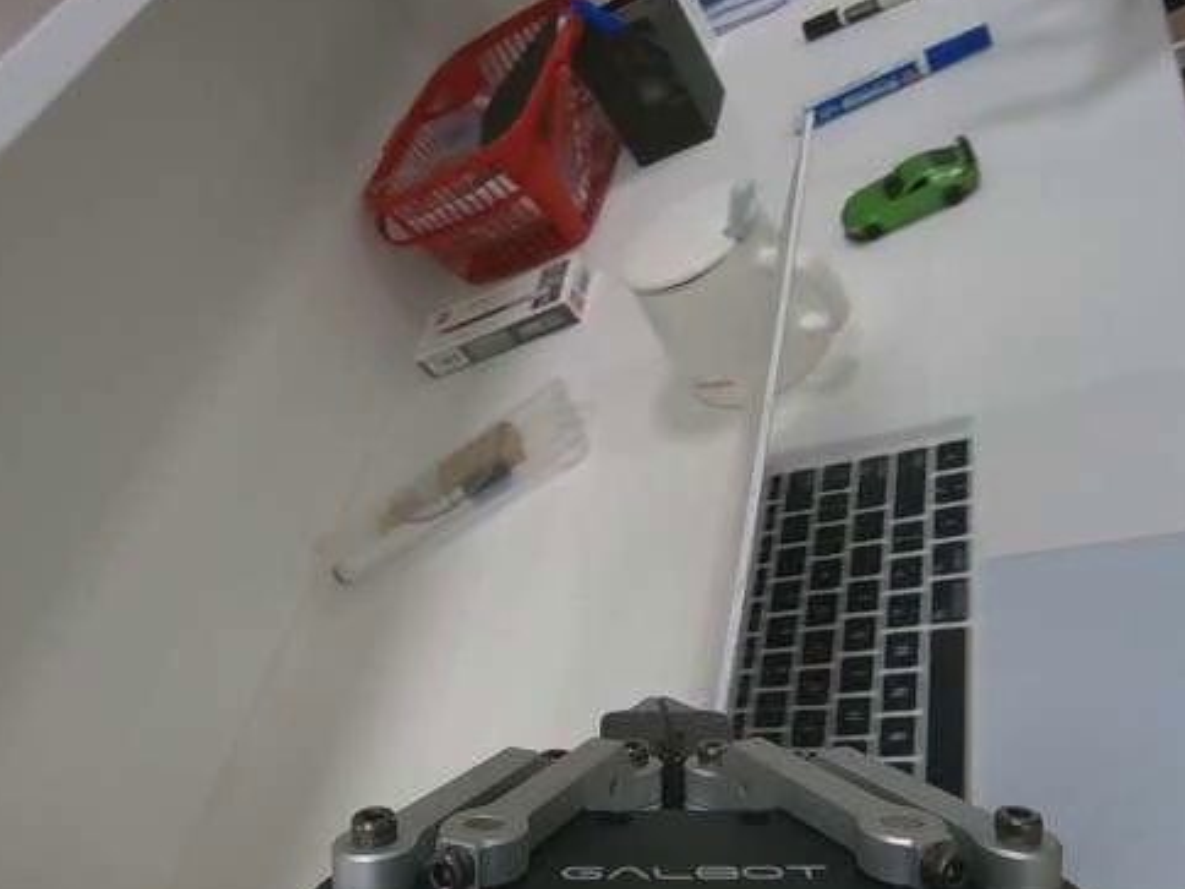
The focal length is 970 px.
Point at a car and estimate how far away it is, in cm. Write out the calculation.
Location: (929, 184)
Edge pixels: (842, 220), (974, 162)
Size in pixels = √((974 - 842)² + (220 - 162)²) = 144 px
Physical size ≈ 7.9 cm
Depth = focal length · physical size / size in pixels = 970 · 7.9 / 144 = 53.2 cm
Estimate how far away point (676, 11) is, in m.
0.751
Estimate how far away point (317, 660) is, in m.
0.622
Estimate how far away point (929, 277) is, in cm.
53.0
